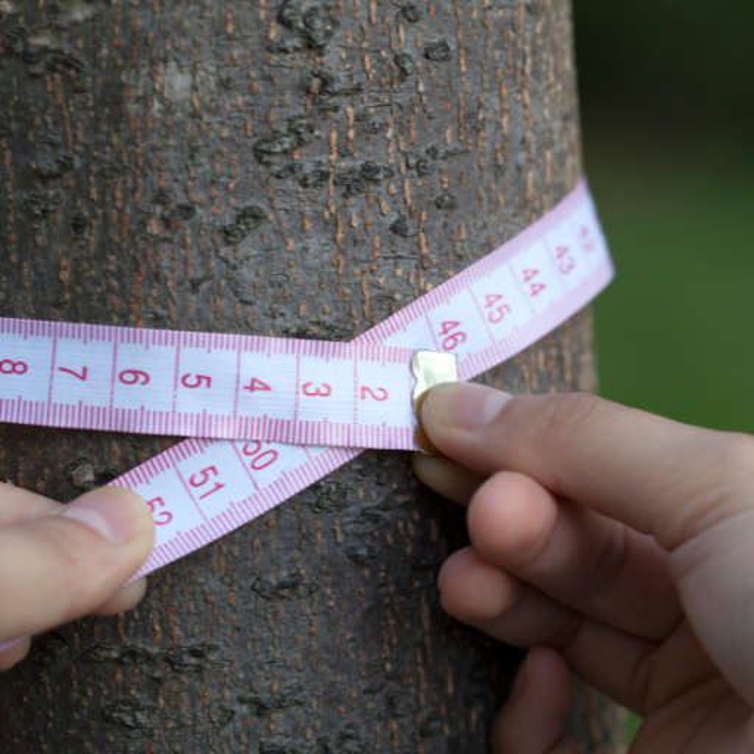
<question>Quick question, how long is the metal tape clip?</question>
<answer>1.7 cm</answer>
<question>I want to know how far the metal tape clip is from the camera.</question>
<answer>18.2 cm</answer>
